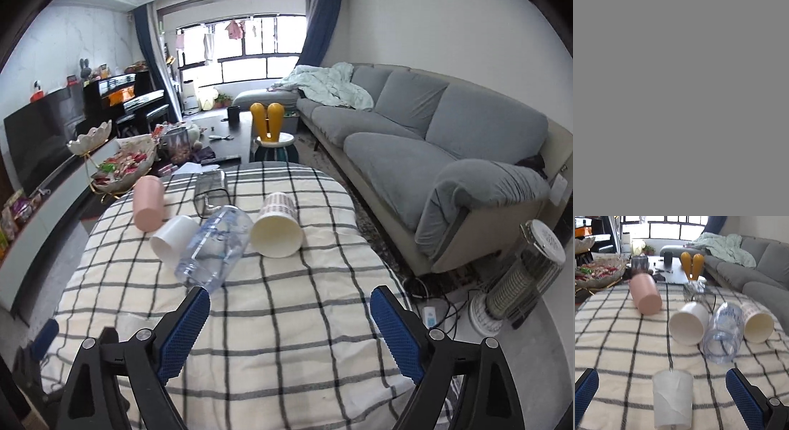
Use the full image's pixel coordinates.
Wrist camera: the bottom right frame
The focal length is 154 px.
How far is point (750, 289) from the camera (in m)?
0.990
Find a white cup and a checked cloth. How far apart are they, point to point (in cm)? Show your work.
White cup: pixel (688, 323), depth ≈ 26.3 cm
Checked cloth: pixel (619, 346), depth ≈ 27.0 cm
Offset across the image ≈ 12.9 cm
Depth offset = 27.0 − 26.3 = 0.7 cm
Total distance = √(offset across the image² + depth offset²) = √(12.9² + 0.7²) = 12.9 cm
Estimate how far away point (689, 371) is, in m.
0.230
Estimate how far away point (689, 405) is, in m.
0.144
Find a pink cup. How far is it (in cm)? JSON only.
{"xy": [646, 297], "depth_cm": 33.3}
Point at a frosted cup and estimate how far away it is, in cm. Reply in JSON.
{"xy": [673, 402], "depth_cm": 14.1}
